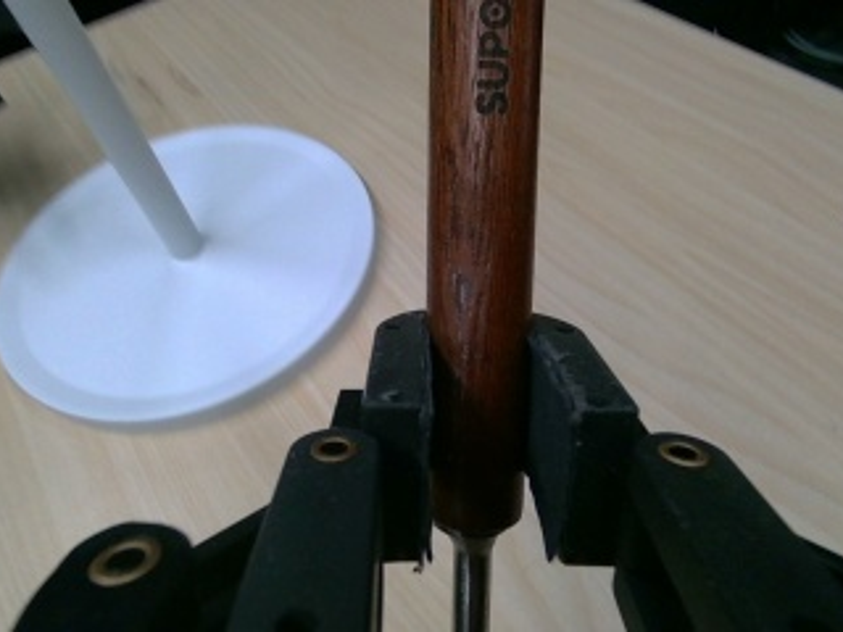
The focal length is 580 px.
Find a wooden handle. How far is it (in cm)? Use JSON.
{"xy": [486, 32], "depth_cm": 7.4}
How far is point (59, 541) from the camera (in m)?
0.24
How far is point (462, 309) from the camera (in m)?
0.08
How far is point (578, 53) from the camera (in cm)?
40.8
